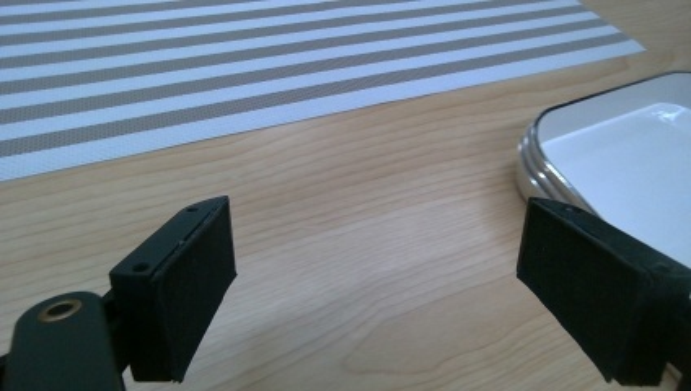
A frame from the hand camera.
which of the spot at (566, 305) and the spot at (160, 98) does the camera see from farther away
the spot at (160, 98)

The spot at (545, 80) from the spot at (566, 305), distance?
around 21.5 centimeters

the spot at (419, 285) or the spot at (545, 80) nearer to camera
the spot at (419, 285)

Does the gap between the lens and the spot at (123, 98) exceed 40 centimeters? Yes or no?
no

